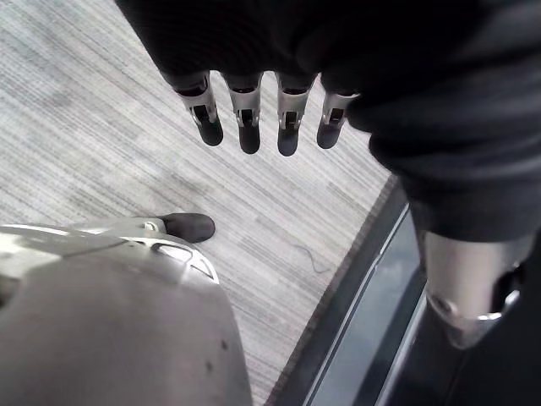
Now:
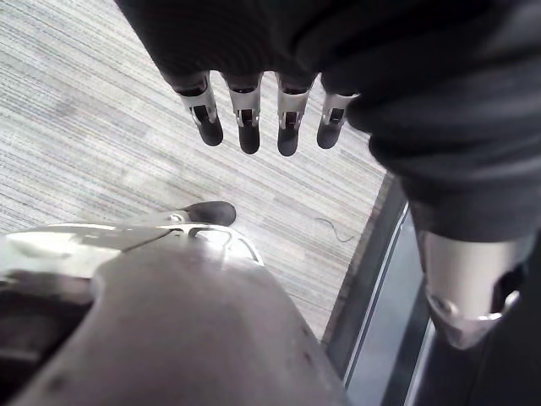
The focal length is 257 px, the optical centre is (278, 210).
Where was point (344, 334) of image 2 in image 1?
[305, 369]
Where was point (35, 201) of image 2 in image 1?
[10, 186]
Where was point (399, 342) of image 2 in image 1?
[359, 385]
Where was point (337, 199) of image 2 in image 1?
[319, 229]
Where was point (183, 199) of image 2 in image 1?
[163, 206]
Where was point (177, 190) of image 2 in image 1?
[159, 197]
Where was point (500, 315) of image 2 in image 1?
on the gripper
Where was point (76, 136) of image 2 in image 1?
[66, 128]
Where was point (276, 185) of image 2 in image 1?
[261, 207]
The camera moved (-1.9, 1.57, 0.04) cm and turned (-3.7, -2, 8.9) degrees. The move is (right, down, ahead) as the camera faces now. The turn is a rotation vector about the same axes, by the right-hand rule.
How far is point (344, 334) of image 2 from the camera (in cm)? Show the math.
Same point in image 1: (305, 369)
Lens distortion: small
Corrected for the turn = (305, 369) rotated by (3.7, 2, -8.9) degrees = (335, 341)
Shift in x = 335 - 344 = -9 px, too small to triangulate
Depth by eye ~ 57.7 cm
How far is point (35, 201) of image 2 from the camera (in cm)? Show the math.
Same point in image 1: (10, 186)
Lens distortion: small
Corrected for the turn = (10, 186) rotated by (3.7, 2, -8.9) degrees = (26, 210)
Shift in x = 26 - 35 = -9 px, too small to triangulate
Depth by eye ~ 47.2 cm
